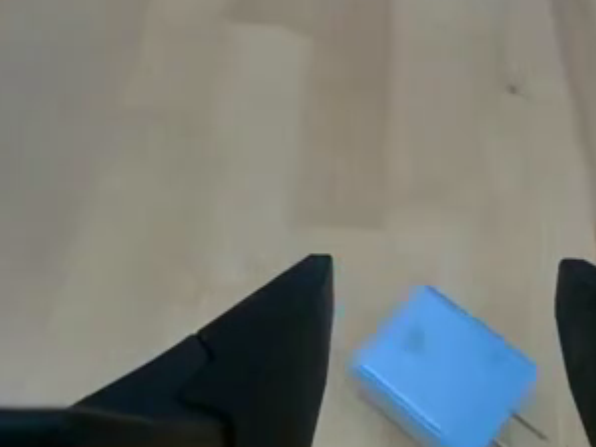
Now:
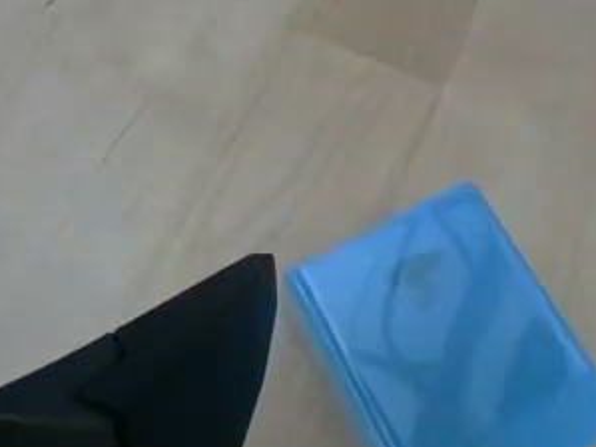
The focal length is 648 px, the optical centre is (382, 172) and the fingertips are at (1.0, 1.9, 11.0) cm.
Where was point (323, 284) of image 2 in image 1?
[370, 363]
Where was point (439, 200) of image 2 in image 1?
[410, 301]
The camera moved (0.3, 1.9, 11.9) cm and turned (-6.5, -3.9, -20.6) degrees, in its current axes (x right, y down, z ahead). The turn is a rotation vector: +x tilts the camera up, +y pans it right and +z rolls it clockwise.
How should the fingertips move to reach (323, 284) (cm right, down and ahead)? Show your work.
Match in image 1: (370, 363)
Lens distortion: small
Without the rotation = (370, 363) rotated by (6.5, 3.9, 20.6) degrees = (361, 278)
Disparity in x = 361 - 323 = 38 px
Pixels from centre = 361 - 382 = -21 px
Depth = (focal length * move right - pixels from centre * move ahead) / disparity = (648 * 0.3 - (-21) * 11.9) / 38 = (194.4 - (-249.9)) / 38 = 444.3 / 38 = 11.7 cm
Right of the camera = (x - centre x) * depth / focal length = (323 - 382) * 11.7 / 648 = -1.1 cm
Down from the camera = (y - centre y) * depth / focal length = (284 - 172) * 11.7 / 648 = 2.0 cm
Offset = (right, down, depth) - fingertips = (-1.1, 2.0, 11.7) - (1.0, 1.9, 11.0) = (-2.1, 0.1, 0.7) cm
Between the fingers? maybe
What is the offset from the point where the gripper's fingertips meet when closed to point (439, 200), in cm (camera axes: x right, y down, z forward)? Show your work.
Match in image 1: (410, 301)
Lens distortion: small
Without the rotation = (410, 301) rotated by (6.5, 3.9, 20.6) degrees = (419, 237)
Disparity in y = 237 - 200 = 37 px
Pixels from centre = 237 - 172 = 65 px
Depth = (focal length * move down - pixels from centre * move ahead) / disparity = (648 * 1.9 - 65 * 11.9) / 37 = (1231.2 - 773.5) / 37 = 457.7 / 37 = 12.4 cm
Right of the camera = (x - centre x) * depth / focal length = (439 - 382) * 12.4 / 648 = 1.1 cm
Down from the camera = (y - centre y) * depth / focal length = (200 - 172) * 12.4 / 648 = 0.5 cm
Offset = (right, down, depth) - fingertips = (1.1, 0.5, 12.4) - (1.0, 1.9, 11.0) = (0.1, -1.4, 1.4) cm
Between the fingers? no
